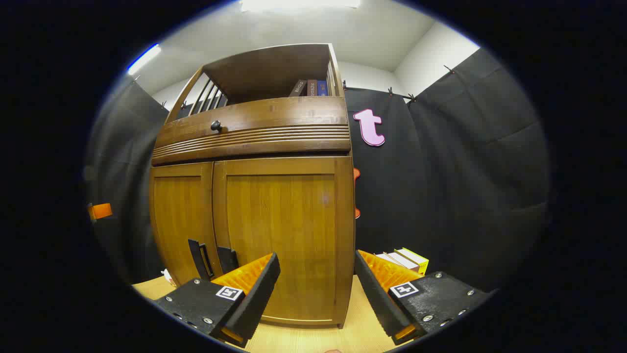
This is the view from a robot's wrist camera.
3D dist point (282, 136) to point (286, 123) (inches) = 1.4
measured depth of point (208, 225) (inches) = 10.9
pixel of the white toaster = No white toaster in view
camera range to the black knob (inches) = 11.3
